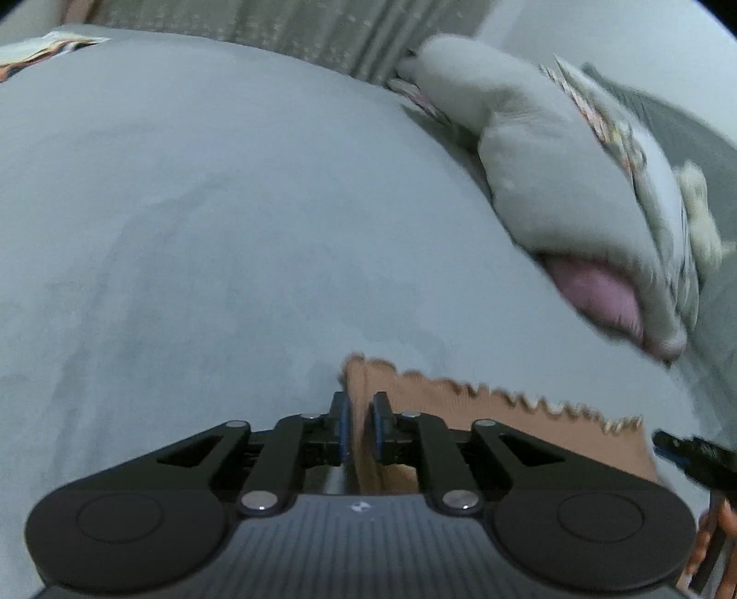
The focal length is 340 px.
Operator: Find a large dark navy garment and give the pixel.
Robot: not found
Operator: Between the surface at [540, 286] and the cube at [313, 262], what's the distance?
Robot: not found
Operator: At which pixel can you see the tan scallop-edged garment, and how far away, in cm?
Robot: [460, 405], 20.0 cm
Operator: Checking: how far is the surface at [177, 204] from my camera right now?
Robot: 22.7 cm
